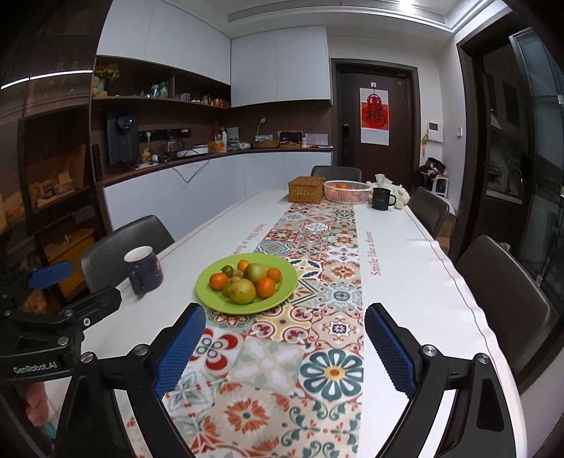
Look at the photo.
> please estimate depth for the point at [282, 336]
Maybe 33.6 cm.
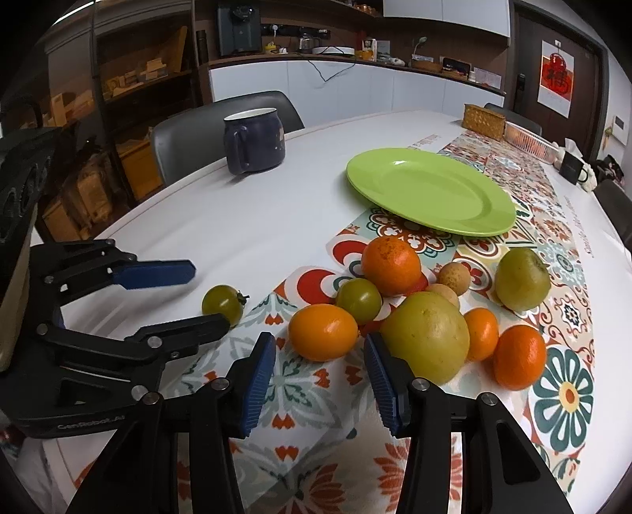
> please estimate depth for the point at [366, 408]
Maybe 11.6 cm.
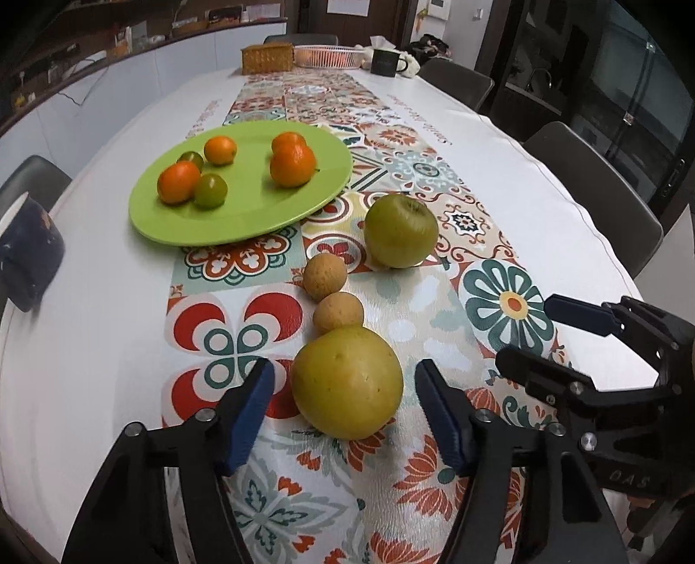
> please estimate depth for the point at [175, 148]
Maybe 23.0 cm.
